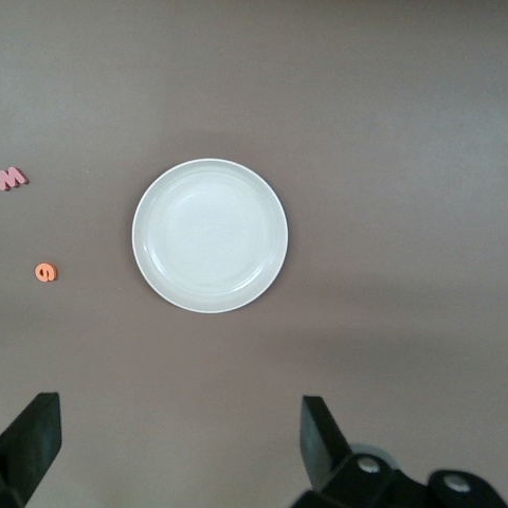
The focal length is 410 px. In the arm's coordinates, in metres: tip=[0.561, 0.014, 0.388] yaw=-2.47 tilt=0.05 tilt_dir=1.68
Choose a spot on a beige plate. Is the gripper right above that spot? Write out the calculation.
Beige plate: pixel (209, 236)
Going straight down, the gripper lands at: (207, 254)
Error right in the picture ≈ 0.002 m
Error up in the picture ≈ 0.024 m
Picture right, in the arm's axes = (cos(yaw), sin(yaw)) = (cos(-2.47), sin(-2.47)) = (-0.783, -0.622)
Picture up, in the arm's axes = (-sin(yaw), cos(yaw)) = (0.622, -0.783)
Move = error right × picture right + error up × picture up = 0.002 × (-0.783, -0.622) + 0.024 × (0.622, -0.783) = (0.013, -0.020) m
New position = tip + move = (0.561, 0.014) + (0.013, -0.020) = (0.574, -0.006) m
Distance to move = √(0.013² + (-0.020)²) = 0.024 m
Lined up (within 0.02 m)? 0.024 ≥ 0.02, so no
